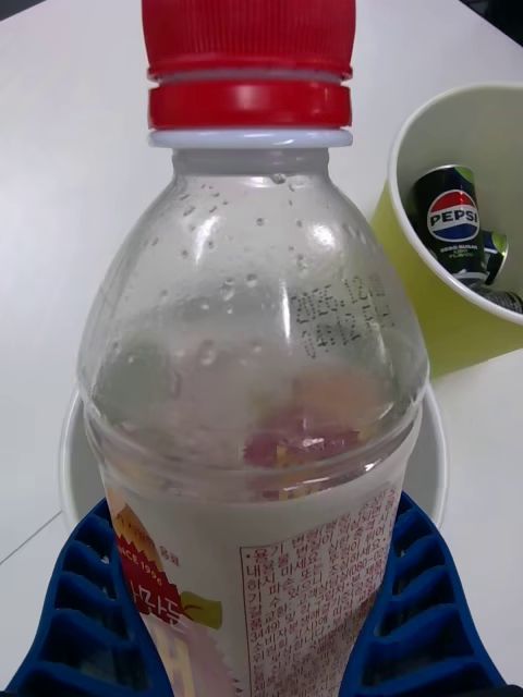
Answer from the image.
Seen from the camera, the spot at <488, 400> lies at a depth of 19.0 inches.
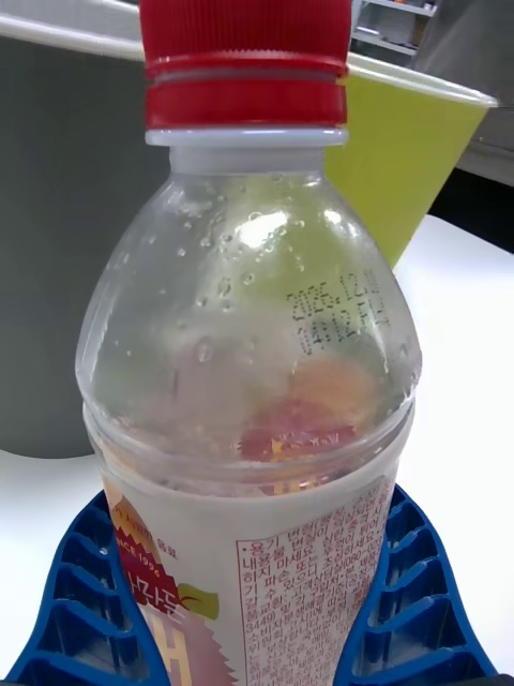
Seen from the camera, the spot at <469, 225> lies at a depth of 35.8 inches.
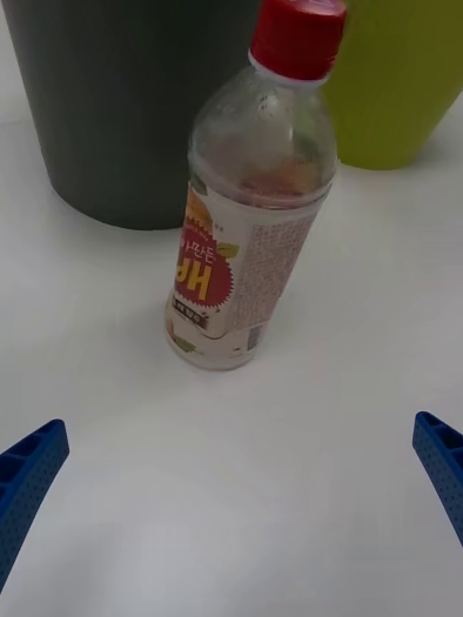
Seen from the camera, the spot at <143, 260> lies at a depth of 13.8 inches.
